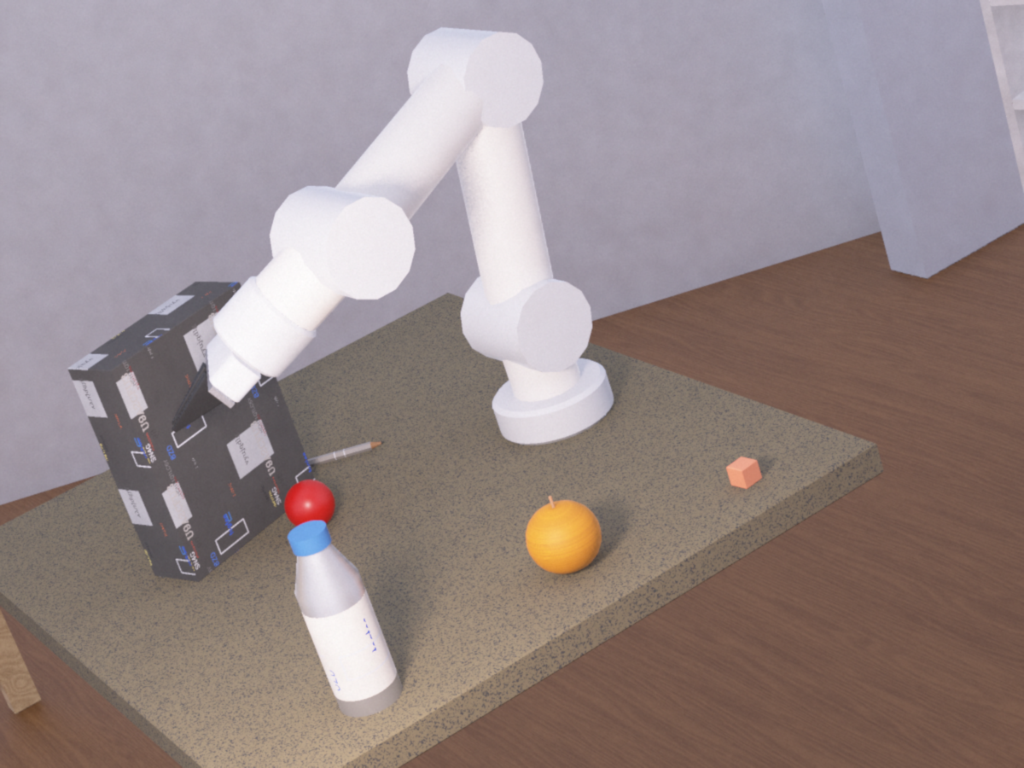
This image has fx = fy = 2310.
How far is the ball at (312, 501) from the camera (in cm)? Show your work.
True size ~ 4.4 cm
Edge pixels: (284, 504), (333, 500)
Size in pixels = sqrt((333 - 284)**2 + (504 - 500)**2) = 49 px
Depth = focal length * true size / size in pixels = 2310 * 4.4 / 49 = 207.4 cm
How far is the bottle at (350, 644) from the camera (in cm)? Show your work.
True size ~ 15.7 cm
Edge pixels: (303, 523), (376, 711)
Size in pixels = sqrt((376 - 303)**2 + (711 - 523)**2) = 202 px
Depth = focal length * true size / size in pixels = 2310 * 15.7 / 202 = 179.5 cm
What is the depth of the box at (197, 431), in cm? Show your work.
True size ~ 22.6 cm
Edge pixels: (148, 313), (245, 544)
Size in pixels = sqrt((245 - 148)**2 + (544 - 313)**2) = 251 px
Depth = focal length * true size / size in pixels = 2310 * 22.6 / 251 = 208.0 cm
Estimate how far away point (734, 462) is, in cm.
190.9
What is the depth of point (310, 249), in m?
1.834
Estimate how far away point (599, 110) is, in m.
4.393
